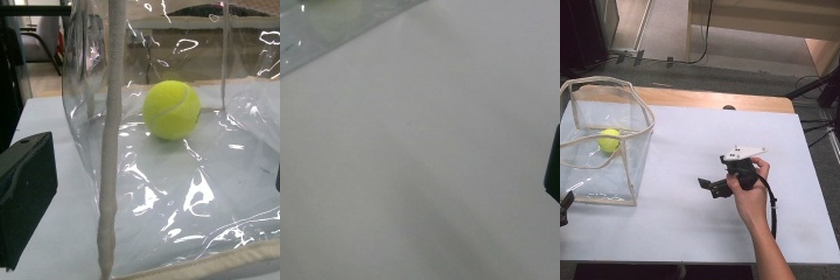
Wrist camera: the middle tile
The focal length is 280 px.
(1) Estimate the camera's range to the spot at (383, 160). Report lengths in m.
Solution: 0.196 metres or so.
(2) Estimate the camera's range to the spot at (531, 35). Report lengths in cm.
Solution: Roughly 26.3 centimetres from the viewpoint.
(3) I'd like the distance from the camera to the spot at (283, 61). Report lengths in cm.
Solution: The camera is 25.7 centimetres from the spot at (283, 61).
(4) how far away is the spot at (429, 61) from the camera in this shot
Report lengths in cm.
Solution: That's 25.0 centimetres.
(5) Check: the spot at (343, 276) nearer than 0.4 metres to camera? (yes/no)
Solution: yes
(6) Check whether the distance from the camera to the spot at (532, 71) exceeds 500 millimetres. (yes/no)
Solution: no
